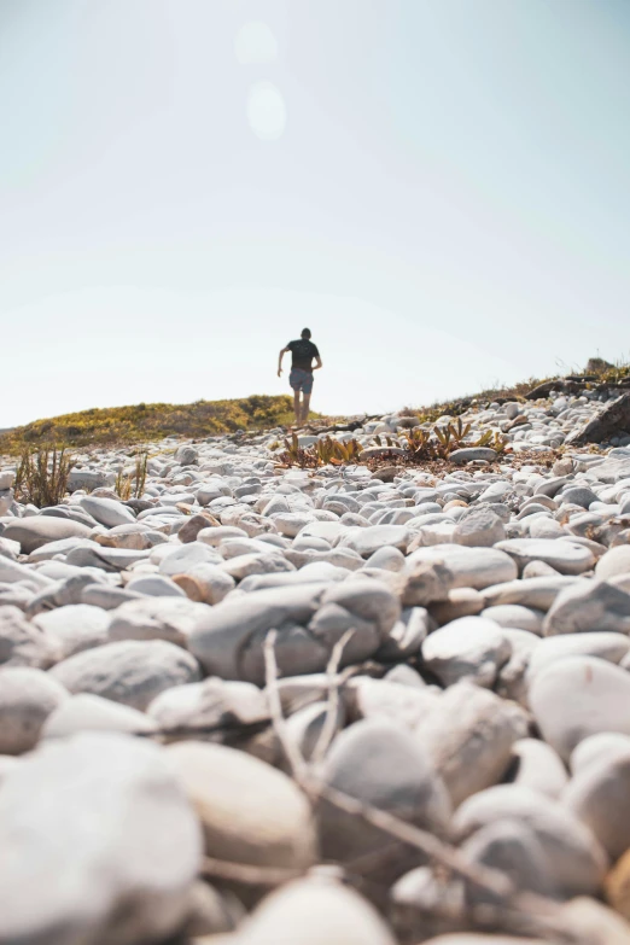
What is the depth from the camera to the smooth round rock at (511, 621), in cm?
176.5
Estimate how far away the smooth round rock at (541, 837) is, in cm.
91.0
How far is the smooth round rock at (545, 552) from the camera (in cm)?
225.8
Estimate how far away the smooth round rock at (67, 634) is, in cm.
160.6
